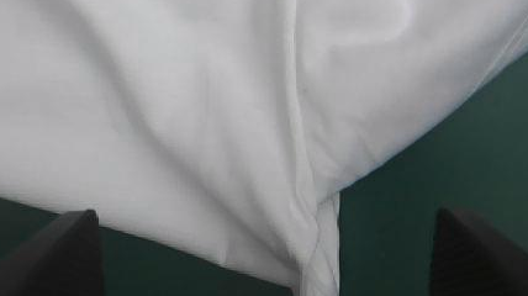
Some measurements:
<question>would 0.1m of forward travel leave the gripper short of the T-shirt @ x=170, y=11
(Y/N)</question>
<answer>Y</answer>
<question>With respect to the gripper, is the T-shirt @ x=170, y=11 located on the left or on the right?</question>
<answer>left</answer>
